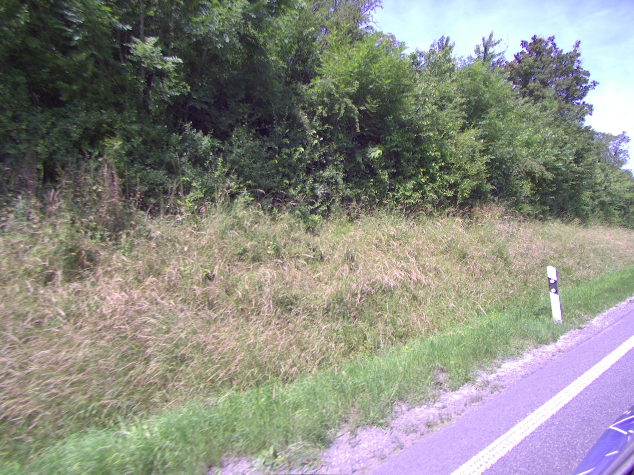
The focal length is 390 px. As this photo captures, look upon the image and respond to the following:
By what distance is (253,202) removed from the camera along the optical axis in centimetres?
770

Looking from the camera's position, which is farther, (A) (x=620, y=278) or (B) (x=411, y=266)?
(A) (x=620, y=278)

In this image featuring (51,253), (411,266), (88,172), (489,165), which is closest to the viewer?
(51,253)

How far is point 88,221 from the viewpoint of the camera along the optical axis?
18.3 ft

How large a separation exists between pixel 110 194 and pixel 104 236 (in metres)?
0.63

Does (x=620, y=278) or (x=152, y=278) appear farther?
(x=620, y=278)

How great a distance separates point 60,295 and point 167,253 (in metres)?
1.78

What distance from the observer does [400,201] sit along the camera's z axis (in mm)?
11068

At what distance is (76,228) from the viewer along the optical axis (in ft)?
18.0

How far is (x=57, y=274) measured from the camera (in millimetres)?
4499

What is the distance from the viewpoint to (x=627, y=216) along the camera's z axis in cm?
3748

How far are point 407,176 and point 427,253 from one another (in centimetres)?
318

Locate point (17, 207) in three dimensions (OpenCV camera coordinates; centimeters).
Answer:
(-373, -36, 480)

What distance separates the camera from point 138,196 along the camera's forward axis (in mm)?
6678

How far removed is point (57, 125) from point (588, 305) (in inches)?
399

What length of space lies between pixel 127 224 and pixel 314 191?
4416 mm

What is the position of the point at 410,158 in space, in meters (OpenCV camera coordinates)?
(2.75, -2.25, 11.66)

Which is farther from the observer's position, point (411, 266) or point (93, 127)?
point (411, 266)

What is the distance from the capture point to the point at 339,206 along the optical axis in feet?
30.9

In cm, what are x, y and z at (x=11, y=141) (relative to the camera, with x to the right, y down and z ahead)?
(-435, -132, 547)

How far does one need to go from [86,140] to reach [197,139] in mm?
1851

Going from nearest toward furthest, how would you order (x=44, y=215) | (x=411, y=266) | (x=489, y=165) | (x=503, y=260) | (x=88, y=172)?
(x=44, y=215) → (x=88, y=172) → (x=411, y=266) → (x=503, y=260) → (x=489, y=165)

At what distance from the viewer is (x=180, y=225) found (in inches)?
256
